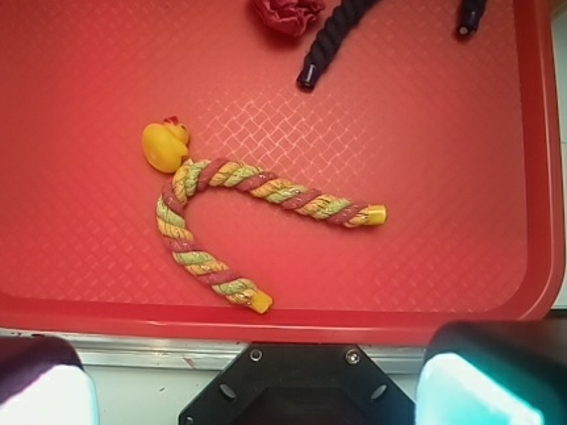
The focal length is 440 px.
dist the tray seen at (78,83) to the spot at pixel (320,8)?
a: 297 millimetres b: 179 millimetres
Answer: b
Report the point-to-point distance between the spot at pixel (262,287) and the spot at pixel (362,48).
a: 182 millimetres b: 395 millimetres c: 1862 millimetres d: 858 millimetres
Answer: a
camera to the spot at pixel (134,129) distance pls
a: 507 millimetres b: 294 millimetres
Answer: b
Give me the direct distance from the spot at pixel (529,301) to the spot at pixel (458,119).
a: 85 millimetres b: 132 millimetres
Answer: b
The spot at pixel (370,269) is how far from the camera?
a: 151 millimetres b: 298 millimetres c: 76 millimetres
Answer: b
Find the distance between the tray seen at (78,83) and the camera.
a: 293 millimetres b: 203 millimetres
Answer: a
